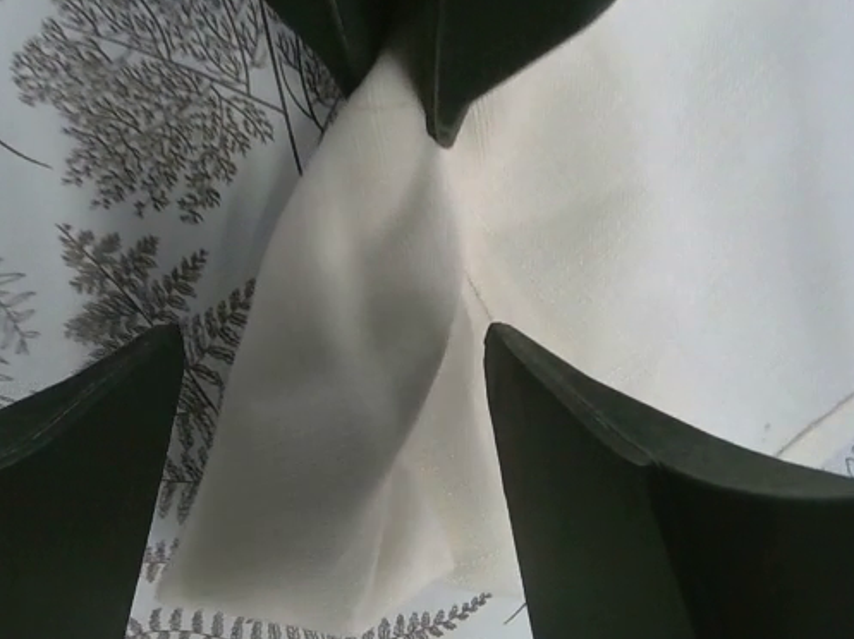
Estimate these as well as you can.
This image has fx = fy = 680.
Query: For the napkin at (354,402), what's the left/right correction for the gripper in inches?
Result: 0.2 to the right
